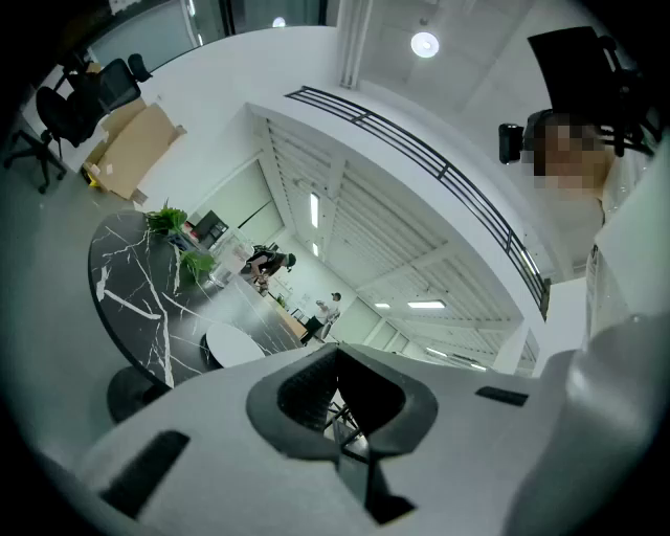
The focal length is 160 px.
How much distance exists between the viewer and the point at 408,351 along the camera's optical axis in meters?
5.38

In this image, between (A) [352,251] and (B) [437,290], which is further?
(A) [352,251]

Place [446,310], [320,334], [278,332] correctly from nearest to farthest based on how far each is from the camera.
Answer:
1. [278,332]
2. [446,310]
3. [320,334]

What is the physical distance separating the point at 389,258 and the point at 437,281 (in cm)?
106.4

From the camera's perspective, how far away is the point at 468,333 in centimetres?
312.8

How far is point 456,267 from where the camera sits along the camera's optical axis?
2.15 m

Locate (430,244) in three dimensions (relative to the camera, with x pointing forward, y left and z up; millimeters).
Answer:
(2203, -1446, 352)

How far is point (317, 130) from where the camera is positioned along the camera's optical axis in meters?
1.66

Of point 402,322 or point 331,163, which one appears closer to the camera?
point 331,163

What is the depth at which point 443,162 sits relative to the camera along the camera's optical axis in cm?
192.5

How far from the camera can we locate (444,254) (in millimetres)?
2058

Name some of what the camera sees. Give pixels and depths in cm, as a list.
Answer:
- plate (232, 344): 28.2 cm

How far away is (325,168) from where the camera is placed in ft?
8.49

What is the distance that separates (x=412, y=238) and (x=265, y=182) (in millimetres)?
4331

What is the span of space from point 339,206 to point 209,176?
2788 millimetres

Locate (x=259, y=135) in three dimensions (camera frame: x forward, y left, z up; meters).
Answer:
(2.633, 1.670, 2.859)

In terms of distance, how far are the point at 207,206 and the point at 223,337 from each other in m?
4.23

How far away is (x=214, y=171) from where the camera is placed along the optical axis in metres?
2.43
